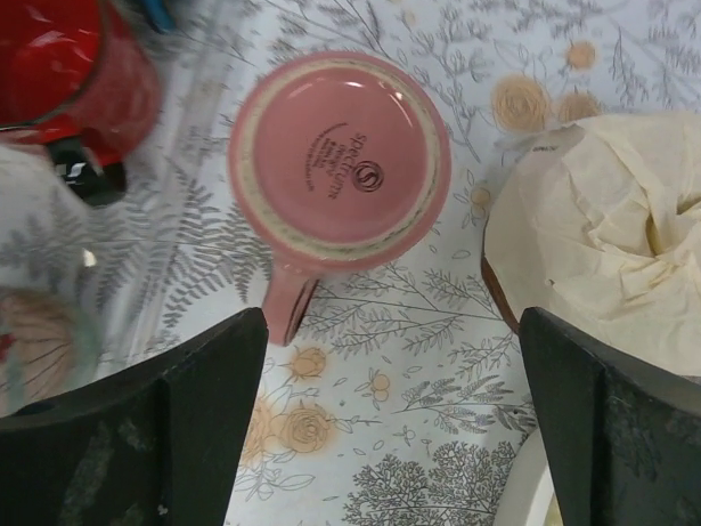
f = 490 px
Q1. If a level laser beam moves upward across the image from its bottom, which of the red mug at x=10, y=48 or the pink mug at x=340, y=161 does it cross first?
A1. the pink mug

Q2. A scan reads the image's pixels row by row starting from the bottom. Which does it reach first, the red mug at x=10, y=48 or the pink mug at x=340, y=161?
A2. the pink mug

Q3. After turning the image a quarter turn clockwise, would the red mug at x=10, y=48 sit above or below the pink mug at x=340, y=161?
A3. above

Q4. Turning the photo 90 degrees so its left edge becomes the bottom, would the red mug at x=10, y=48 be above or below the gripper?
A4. below

